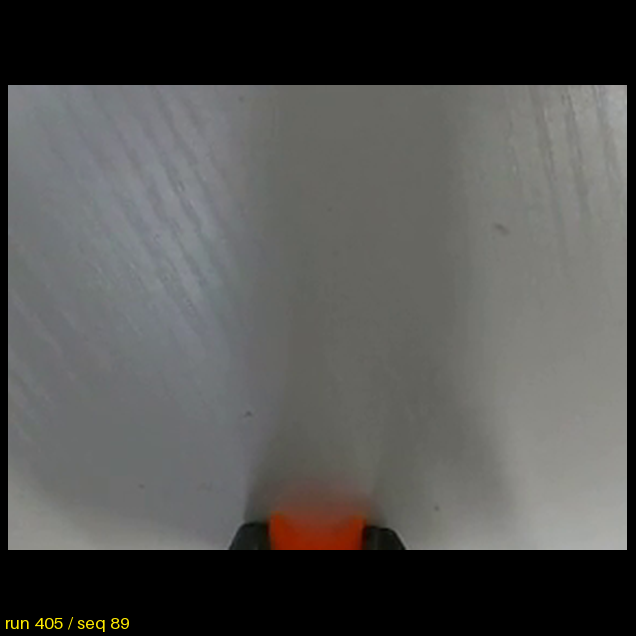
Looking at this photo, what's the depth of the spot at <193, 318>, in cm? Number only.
11.9

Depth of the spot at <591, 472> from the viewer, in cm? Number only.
13.2

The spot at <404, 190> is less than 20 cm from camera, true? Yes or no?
Yes

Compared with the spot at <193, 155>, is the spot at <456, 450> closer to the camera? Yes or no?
No

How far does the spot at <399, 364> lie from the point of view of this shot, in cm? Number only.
12.2

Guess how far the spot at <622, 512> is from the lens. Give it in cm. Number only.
13.7

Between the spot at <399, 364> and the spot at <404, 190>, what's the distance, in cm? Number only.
2.7

